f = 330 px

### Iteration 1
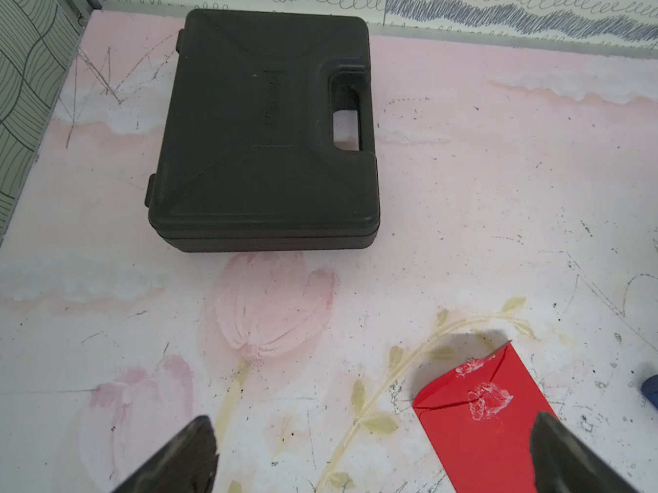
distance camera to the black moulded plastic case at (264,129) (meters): 0.300
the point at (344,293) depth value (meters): 0.314
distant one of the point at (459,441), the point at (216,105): point at (216,105)
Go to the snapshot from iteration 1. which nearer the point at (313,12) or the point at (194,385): point at (194,385)

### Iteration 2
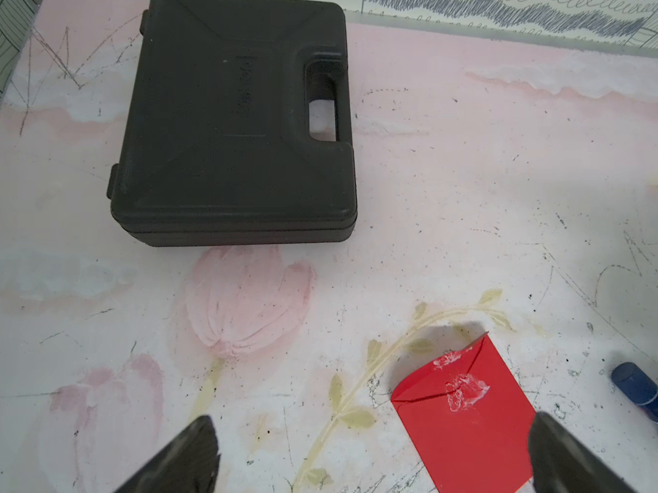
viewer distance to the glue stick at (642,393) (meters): 0.260
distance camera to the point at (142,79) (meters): 0.301
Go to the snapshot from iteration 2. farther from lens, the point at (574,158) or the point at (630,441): point at (574,158)
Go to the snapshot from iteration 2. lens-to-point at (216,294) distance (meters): 0.308
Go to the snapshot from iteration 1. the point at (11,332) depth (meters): 0.314
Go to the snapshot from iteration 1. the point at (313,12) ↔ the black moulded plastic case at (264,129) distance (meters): 0.256
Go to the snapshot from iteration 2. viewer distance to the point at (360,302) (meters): 0.307
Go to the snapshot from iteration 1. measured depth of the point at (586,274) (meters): 0.311
